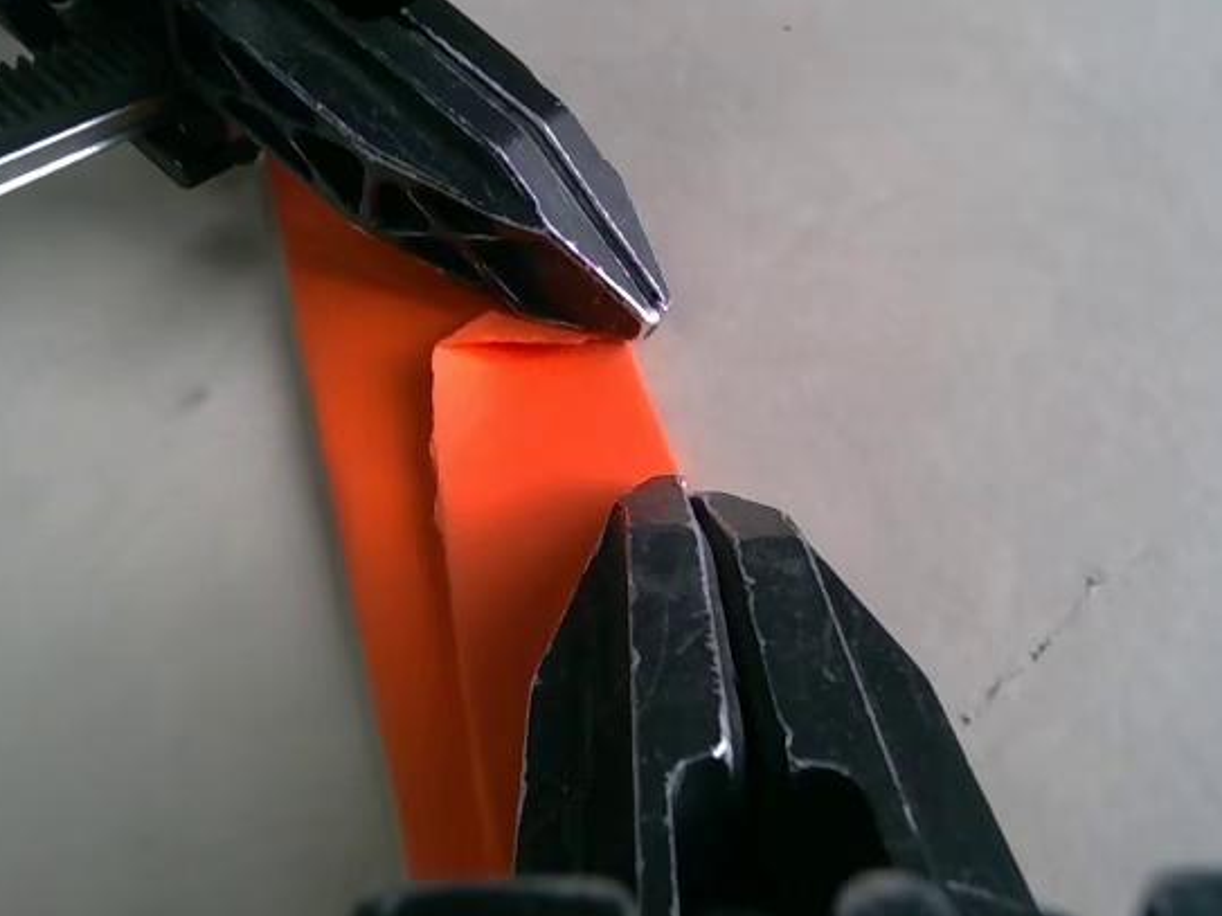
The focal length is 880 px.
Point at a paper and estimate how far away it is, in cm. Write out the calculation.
Pixel: (523, 525)
Opposite edges: (338, 529), (673, 459)
Size in pixels = sqrt((673 - 338)^2 + (529 - 459)^2) = 342 px
Physical size: about 4.2 cm
Distance = focal length * physical size / size in pixels = 880 * 4.2 / 342 = 10.8 cm
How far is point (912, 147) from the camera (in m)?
0.137
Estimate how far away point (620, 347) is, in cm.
11.7
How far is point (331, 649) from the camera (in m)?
0.098
